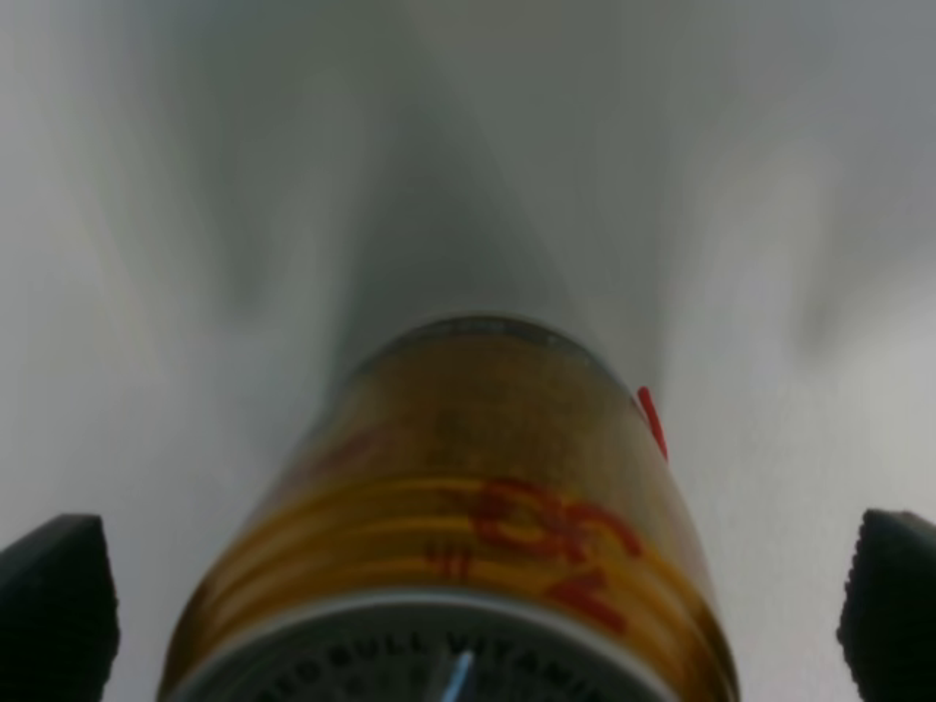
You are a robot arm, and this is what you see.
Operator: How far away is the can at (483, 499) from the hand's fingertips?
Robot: 1.7 in
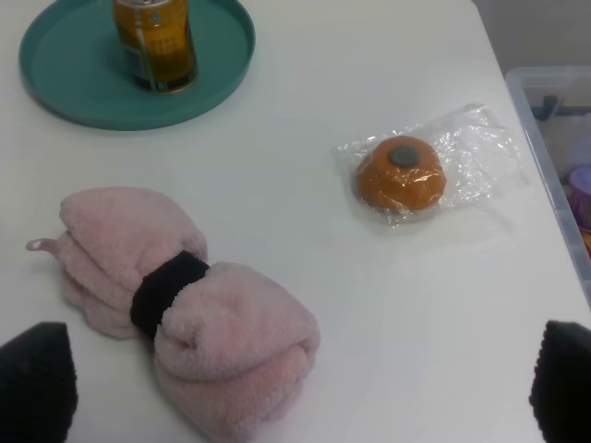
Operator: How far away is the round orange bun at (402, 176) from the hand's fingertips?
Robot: 12.6 in
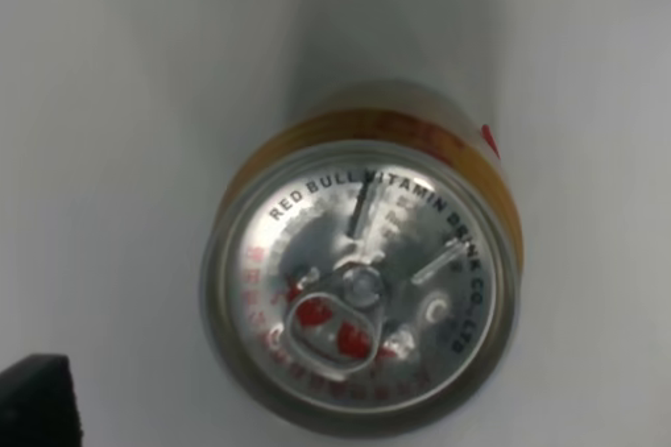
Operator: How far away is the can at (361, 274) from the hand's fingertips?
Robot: 1.3 in
